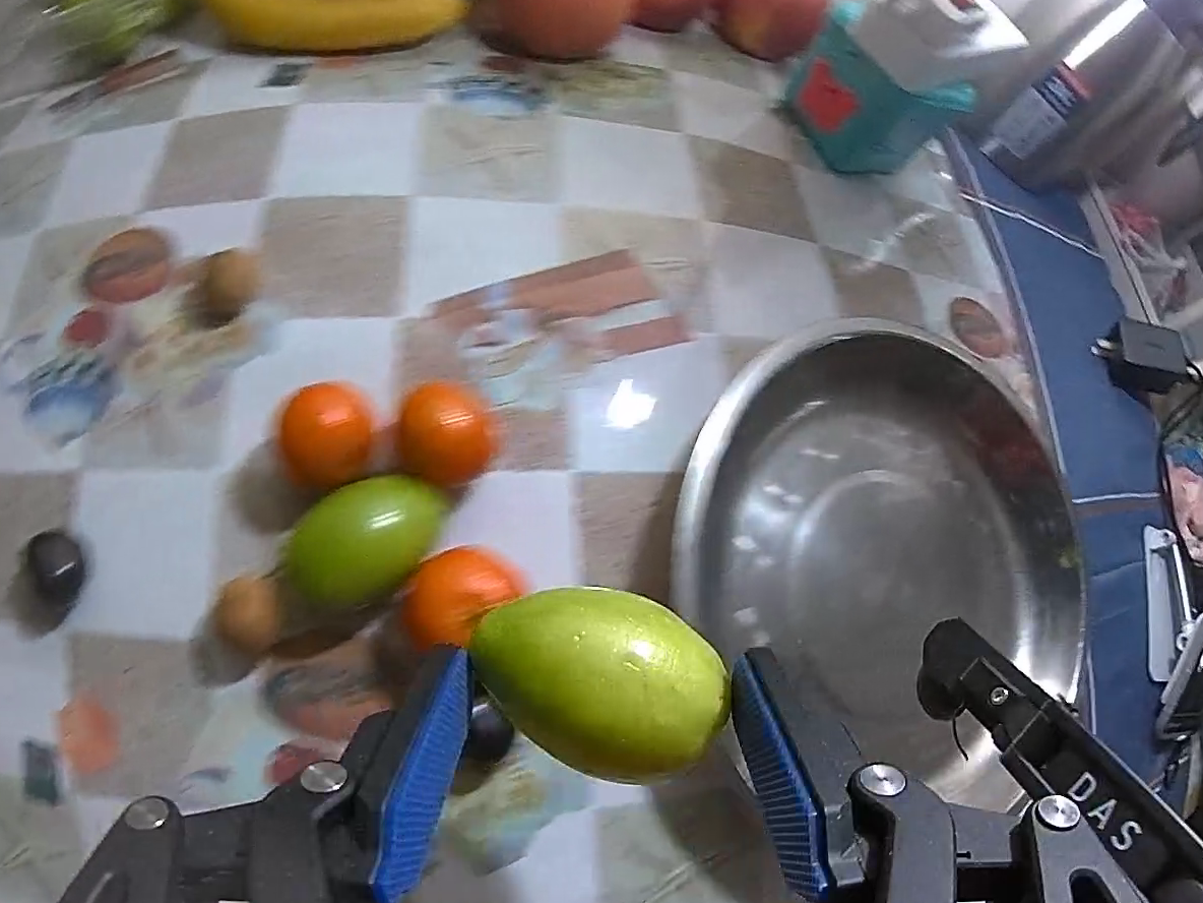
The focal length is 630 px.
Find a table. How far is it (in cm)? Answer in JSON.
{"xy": [482, 265], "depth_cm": 24.2}
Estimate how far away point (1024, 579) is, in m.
0.269
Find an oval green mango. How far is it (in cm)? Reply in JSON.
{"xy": [603, 681], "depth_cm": 10.6}
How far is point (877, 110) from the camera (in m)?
0.263
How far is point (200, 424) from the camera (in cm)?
20.1
